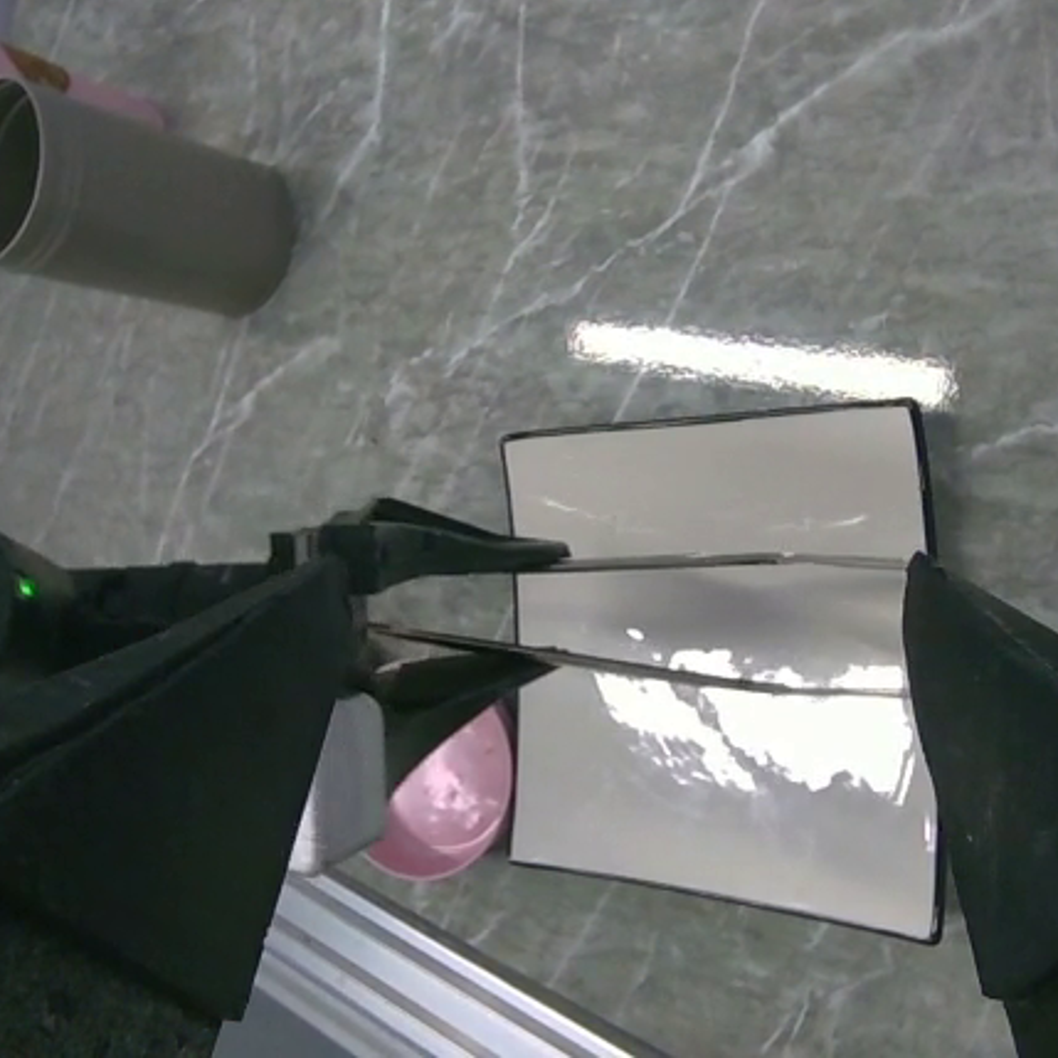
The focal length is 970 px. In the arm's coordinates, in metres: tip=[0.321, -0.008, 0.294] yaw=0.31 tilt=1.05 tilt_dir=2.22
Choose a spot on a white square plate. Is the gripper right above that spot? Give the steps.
White square plate: at (770, 800)
Spot straight below the gripper: (1007, 555)
Offset right in the picture: about -0.099 m
Offset up in the picture: about -0.106 m
Picture right, in the arm's axes = (cos(yaw), sin(yaw)) = (cos(0.31), sin(0.31)) = (0.952, 0.305)
Picture up, in the arm's axes = (-sin(yaw), cos(yaw)) = (-0.305, 0.952)
Move = offset right * picture right + offset up * picture up = -0.099 * (0.952, 0.305) + (-0.106) * (-0.305, 0.952) = (-0.062, -0.131) m
New position = tip + move = (0.321, -0.008) + (-0.062, -0.131) = (0.259, -0.139) m
Distance to move = sqrt((-0.062)^2 + (-0.131)^2) = 0.145 m
Lined up (within 0.02 m)? 0.145 >= 0.02, so no
